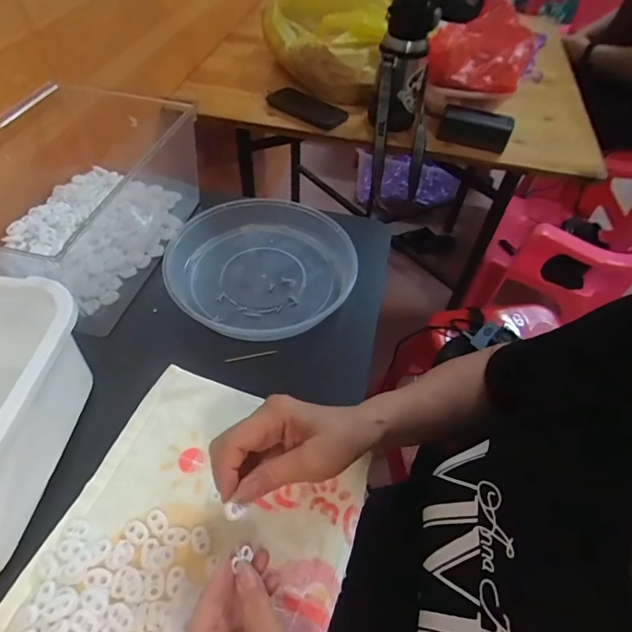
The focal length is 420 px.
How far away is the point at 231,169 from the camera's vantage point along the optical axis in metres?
1.518

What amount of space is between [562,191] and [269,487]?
1.460m

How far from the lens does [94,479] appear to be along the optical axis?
0.396 metres

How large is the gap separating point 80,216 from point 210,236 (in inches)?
6.82

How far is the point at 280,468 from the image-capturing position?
0.309m

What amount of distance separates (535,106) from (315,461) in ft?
3.881

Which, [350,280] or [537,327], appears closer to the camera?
[350,280]

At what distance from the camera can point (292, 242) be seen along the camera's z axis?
609 mm

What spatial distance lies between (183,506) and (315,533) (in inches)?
4.76

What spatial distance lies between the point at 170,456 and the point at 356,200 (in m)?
1.818

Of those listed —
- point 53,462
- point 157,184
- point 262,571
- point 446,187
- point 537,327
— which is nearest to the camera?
point 262,571

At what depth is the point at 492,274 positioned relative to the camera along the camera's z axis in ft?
4.190

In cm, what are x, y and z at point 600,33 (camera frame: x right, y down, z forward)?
(92.1, -91.5, 137.6)

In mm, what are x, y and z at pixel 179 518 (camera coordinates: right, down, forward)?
(-121, 179, 375)

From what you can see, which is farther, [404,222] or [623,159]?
[404,222]

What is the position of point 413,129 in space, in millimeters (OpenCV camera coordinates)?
(201, -385, 876)

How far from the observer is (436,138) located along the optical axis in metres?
0.845

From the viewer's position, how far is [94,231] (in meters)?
0.561

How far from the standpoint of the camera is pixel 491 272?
1.276 metres

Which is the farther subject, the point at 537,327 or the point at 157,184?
the point at 537,327

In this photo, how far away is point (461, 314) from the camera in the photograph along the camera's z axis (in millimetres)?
914

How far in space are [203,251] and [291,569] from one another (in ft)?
1.281

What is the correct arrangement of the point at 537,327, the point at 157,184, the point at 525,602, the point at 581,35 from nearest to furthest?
the point at 525,602
the point at 157,184
the point at 537,327
the point at 581,35
